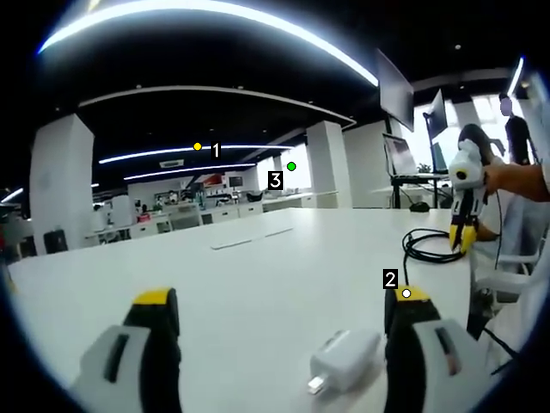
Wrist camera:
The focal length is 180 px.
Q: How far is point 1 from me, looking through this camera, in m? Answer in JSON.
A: {"value_m": 4.65}
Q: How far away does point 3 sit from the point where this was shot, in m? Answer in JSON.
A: {"value_m": 6.18}
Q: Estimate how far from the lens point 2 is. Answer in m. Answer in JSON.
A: {"value_m": 0.07}
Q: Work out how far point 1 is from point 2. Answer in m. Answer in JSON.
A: {"value_m": 5.47}
